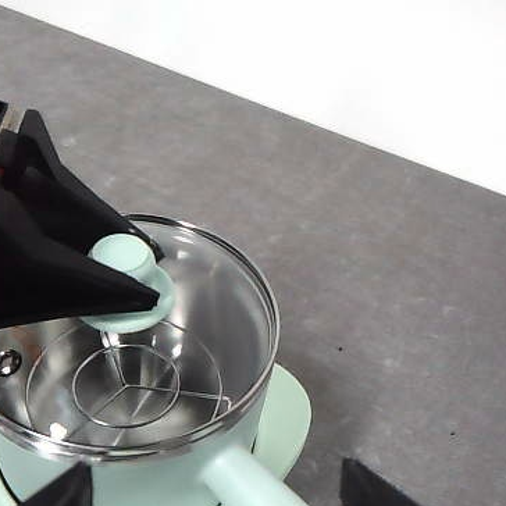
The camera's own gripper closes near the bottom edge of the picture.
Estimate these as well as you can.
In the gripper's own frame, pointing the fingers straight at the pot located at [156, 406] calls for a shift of 3.3 cm to the left and 9.4 cm down.
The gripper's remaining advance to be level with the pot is 20.6 cm.
